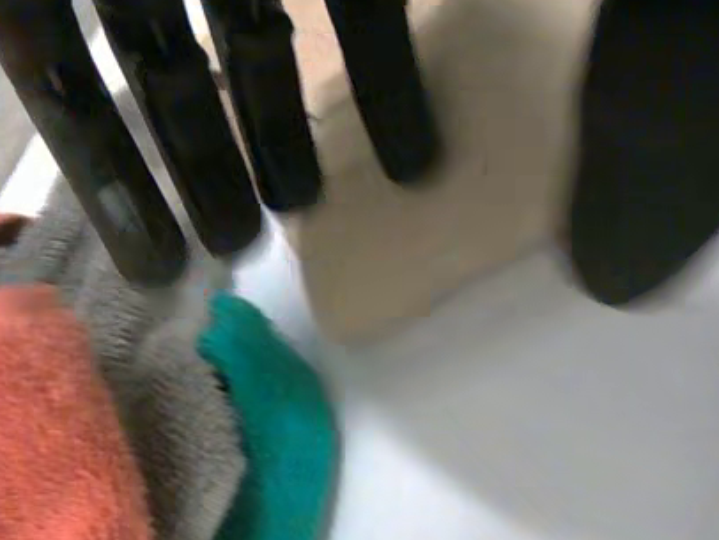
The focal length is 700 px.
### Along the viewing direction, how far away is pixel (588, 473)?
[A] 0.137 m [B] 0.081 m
[A]

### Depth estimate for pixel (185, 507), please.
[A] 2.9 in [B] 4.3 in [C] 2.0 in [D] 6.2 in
[D]

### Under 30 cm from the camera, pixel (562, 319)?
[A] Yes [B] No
[A]

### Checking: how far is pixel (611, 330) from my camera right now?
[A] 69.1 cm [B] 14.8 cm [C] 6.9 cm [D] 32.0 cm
[B]

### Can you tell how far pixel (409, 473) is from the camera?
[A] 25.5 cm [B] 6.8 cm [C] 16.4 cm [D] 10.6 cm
[C]

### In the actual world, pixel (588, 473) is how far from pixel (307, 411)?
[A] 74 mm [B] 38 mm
[A]

